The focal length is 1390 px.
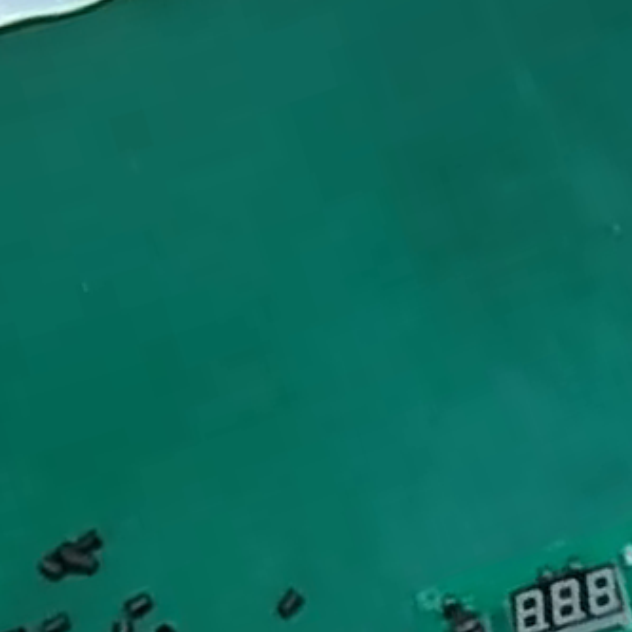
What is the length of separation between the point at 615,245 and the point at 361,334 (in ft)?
0.373

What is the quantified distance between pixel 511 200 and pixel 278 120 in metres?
0.118

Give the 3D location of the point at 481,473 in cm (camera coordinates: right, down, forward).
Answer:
(6.2, 5.9, 52.4)

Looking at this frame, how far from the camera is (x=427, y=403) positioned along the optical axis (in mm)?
547

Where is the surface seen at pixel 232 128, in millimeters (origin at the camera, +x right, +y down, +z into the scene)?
(-38, -87, 646)

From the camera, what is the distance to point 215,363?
0.573 m

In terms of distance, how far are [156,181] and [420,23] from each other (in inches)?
6.09

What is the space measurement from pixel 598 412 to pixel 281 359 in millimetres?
131

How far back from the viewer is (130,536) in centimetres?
53.1

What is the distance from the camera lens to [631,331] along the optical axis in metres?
0.548

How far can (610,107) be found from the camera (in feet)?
2.053

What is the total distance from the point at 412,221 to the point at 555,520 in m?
0.156

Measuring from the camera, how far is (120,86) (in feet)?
2.271

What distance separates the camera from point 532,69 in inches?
25.40

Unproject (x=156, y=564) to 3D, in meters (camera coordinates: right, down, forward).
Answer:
(-0.058, 0.091, 0.522)

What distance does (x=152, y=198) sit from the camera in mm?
629

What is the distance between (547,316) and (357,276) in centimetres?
8.3

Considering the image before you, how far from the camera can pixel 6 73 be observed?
716 millimetres
